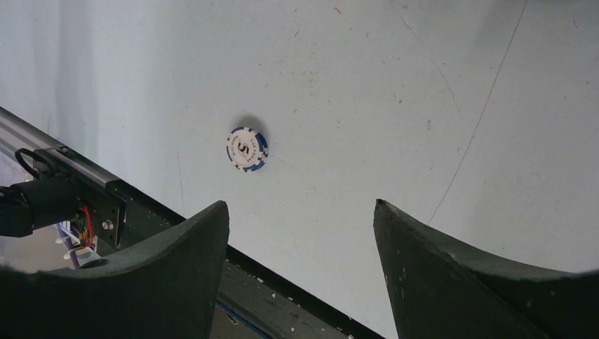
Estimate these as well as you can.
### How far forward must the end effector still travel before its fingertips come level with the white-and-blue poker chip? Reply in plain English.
Looks like 4.6 inches.

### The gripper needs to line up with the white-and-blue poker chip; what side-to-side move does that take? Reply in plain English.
Looks like 2.0 inches to the left.

